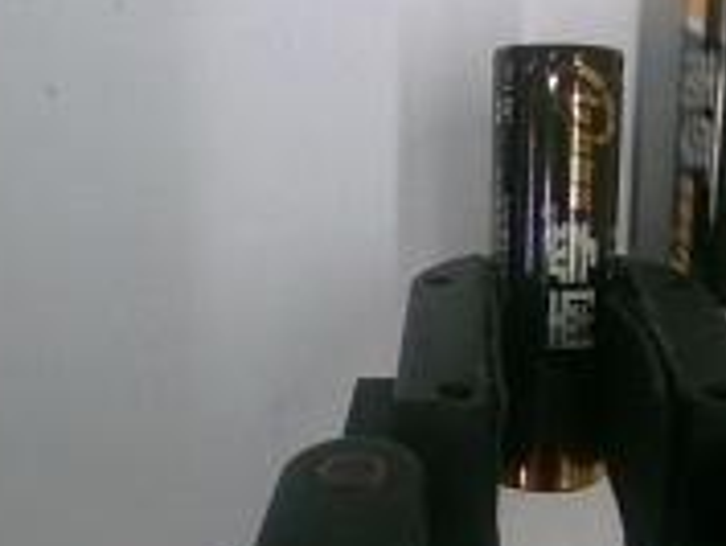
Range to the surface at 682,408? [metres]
0.072 metres.
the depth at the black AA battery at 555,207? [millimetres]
86 millimetres.
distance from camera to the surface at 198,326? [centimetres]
12.6 centimetres.
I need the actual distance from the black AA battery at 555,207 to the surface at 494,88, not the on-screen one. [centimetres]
1.4 centimetres.
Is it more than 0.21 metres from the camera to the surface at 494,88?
No.
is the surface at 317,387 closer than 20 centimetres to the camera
Yes.
